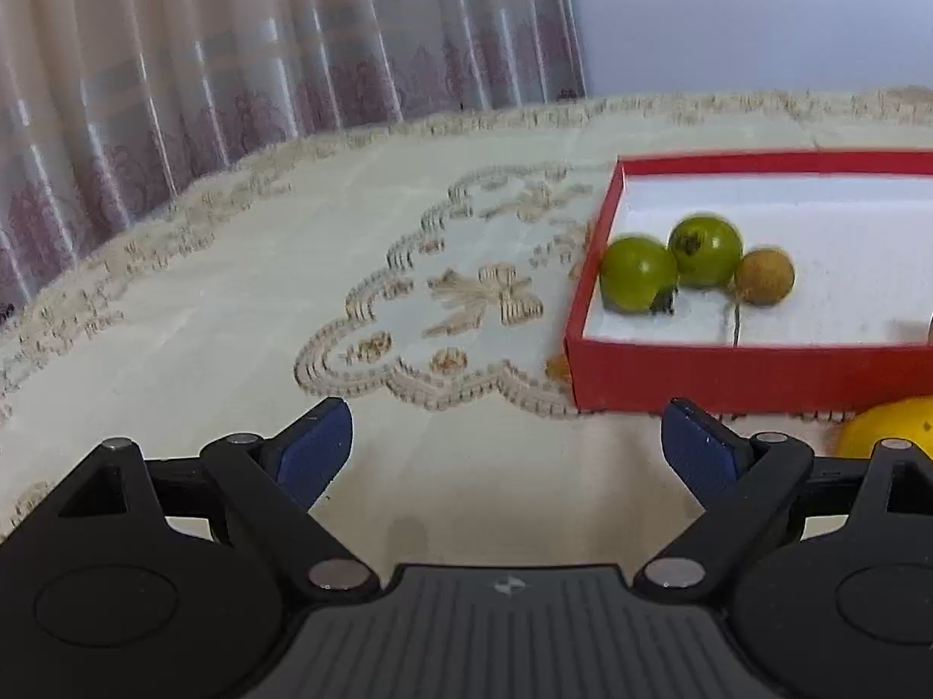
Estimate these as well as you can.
**Planning a pinch grasp: is the green lime at (637, 272) narrower than the 71 mm finger gap? Write 1 for yes and 0 for no.**
1

**Looking at this photo, what's the depth of the red shallow box?**
275 mm

**So how far is the red shallow box at (880, 231) from the green lime at (637, 272)?**
160 mm

